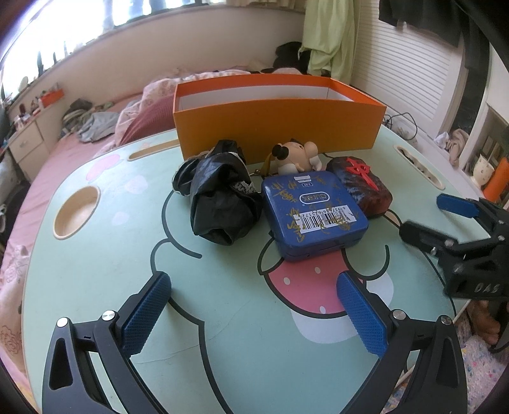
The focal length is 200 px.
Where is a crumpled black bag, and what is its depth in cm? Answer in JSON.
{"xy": [222, 204], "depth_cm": 11.9}
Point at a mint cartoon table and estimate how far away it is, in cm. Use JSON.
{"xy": [222, 334], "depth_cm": 9.4}
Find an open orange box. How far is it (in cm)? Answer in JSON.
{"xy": [276, 123], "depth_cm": 16.1}
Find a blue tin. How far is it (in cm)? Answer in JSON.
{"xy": [313, 212], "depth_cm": 12.2}
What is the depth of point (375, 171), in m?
0.190
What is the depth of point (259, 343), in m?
0.091
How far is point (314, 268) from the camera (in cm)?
12.0
